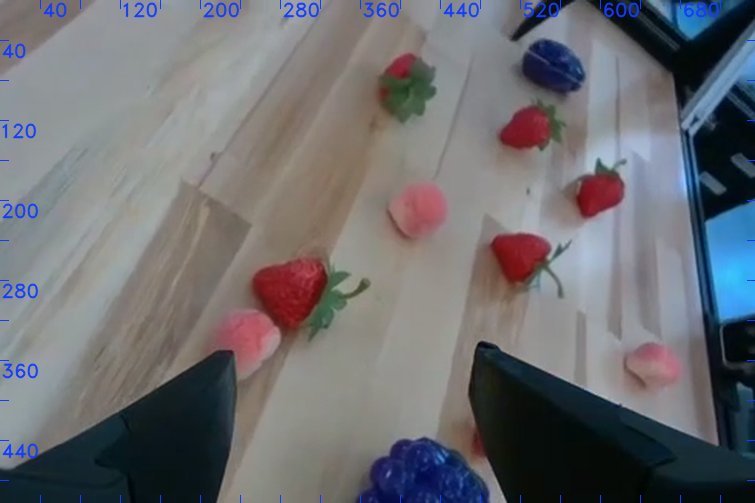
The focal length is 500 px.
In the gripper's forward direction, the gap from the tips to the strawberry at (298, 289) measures 11.2 cm.
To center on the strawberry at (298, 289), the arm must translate left.
